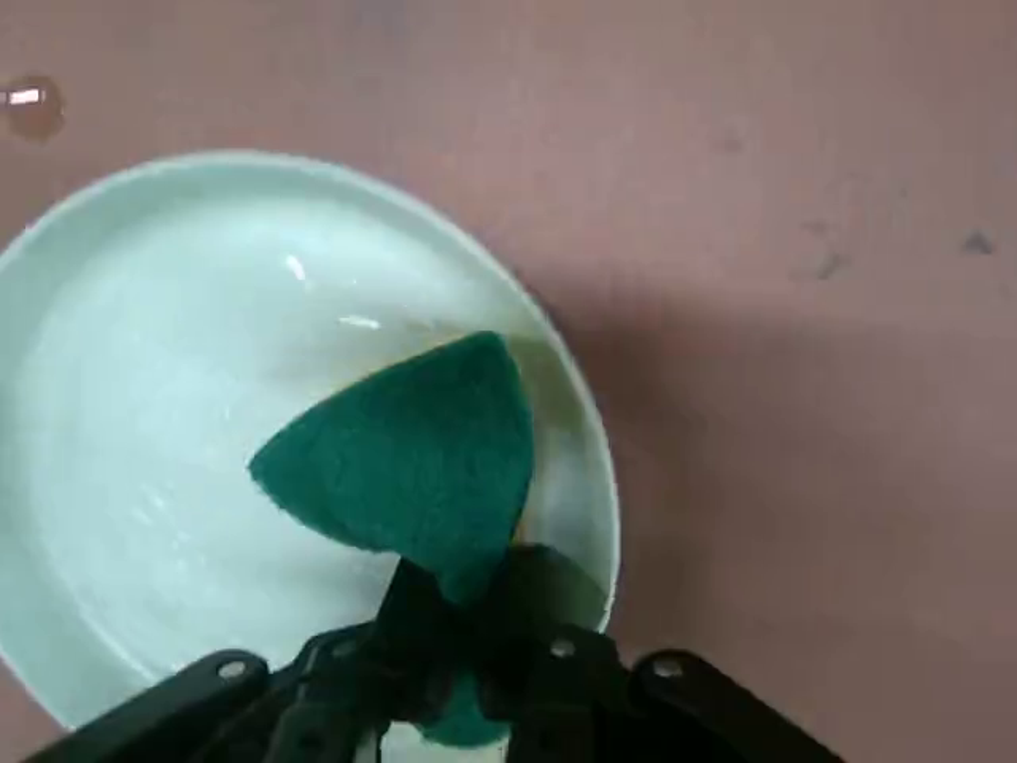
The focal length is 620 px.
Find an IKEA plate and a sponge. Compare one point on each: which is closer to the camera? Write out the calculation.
IKEA plate: pixel (143, 412), depth ≈ 17.3 cm
Sponge: pixel (417, 453), depth ≈ 12.9 cm
Depths: 12.9 < 17.3
Closer: sponge
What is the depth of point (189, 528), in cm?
17.9
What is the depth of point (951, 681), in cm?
16.2
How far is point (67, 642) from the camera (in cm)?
18.3
